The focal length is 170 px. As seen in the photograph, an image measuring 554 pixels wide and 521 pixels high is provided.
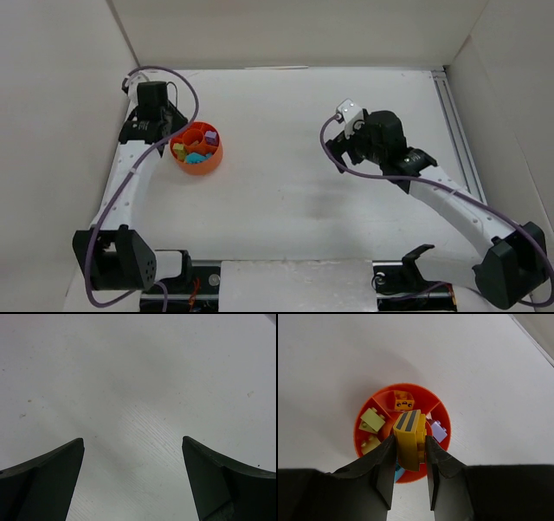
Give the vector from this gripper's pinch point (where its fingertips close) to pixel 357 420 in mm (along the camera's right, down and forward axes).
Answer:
(-78, -16, 87)

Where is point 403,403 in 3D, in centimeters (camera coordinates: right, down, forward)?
(-2.2, -2.6, 26.7)

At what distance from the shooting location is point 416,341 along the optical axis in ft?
1.105

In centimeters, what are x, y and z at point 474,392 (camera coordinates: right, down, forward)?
(13.3, -6.4, 39.2)

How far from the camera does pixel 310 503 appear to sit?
3.4 centimetres

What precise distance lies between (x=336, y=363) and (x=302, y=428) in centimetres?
12.6

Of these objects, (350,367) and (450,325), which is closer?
(350,367)

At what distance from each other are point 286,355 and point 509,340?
1.555 feet

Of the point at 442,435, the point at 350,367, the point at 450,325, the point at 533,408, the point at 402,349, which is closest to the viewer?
the point at 442,435

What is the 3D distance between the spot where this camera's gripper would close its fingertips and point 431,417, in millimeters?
149

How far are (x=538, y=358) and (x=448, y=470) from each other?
0.529 metres

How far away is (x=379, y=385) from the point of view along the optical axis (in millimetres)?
319

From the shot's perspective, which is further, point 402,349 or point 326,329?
point 402,349

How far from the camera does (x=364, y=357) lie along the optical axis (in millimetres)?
307

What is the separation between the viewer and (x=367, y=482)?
6.2cm

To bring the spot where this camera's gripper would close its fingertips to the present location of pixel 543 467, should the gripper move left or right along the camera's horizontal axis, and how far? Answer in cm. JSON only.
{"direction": "right", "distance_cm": 3.2}

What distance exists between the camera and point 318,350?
0.924 ft

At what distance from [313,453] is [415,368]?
247 mm

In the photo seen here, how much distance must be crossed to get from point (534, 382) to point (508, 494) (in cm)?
53.2

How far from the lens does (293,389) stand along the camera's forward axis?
0.274m

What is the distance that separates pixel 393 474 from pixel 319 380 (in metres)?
0.246

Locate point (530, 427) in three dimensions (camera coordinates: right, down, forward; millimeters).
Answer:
(312, 20, 461)

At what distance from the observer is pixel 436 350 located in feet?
1.157

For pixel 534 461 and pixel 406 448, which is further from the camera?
pixel 534 461

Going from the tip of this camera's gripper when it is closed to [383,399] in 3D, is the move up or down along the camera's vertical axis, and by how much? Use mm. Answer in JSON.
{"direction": "up", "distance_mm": 49}

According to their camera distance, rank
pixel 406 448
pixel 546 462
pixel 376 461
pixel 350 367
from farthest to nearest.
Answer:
pixel 546 462 → pixel 350 367 → pixel 406 448 → pixel 376 461

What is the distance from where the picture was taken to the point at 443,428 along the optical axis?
281 millimetres
